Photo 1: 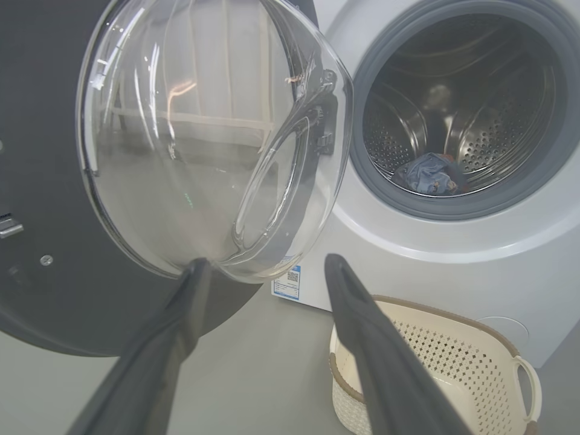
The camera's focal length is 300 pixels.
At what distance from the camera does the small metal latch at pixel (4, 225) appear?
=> 0.132 m.
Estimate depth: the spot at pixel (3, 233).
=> 0.132 m.
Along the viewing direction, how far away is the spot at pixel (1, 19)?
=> 0.116 m.
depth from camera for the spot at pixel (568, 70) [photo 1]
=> 0.365 m.
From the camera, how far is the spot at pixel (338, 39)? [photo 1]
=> 0.431 m.
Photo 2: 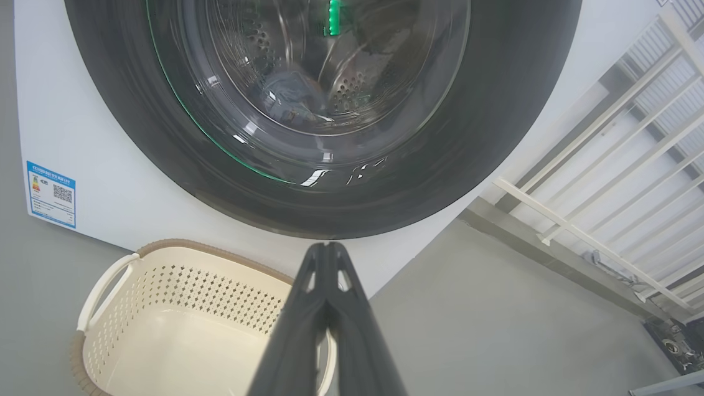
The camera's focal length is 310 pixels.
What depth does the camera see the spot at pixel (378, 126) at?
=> 0.376 m.
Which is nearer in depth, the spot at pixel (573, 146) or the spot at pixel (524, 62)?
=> The spot at pixel (524, 62).
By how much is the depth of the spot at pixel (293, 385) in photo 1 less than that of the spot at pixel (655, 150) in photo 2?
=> 0.734 m.
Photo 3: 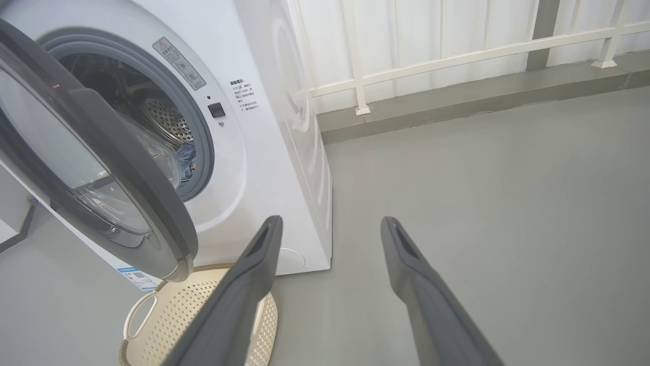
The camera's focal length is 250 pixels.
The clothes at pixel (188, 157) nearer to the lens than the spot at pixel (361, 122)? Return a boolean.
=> True
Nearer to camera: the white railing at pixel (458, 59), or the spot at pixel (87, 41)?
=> The spot at pixel (87, 41).
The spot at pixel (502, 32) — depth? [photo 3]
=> 1.007 m.
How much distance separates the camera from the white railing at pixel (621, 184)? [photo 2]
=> 1.357 m.
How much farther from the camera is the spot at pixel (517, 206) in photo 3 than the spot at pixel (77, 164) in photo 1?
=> 0.469 m.
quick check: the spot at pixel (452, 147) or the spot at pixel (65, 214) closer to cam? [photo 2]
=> The spot at pixel (452, 147).
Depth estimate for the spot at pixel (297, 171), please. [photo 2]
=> 0.372 m.
